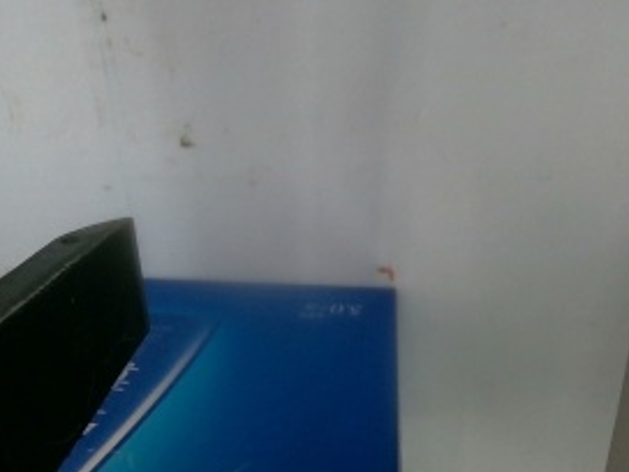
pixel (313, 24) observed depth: 249 millimetres
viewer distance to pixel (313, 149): 273 millimetres
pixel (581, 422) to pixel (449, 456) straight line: 88 millimetres
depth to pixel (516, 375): 310 millimetres
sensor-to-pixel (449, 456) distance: 340 millimetres
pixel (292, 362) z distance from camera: 232 millimetres
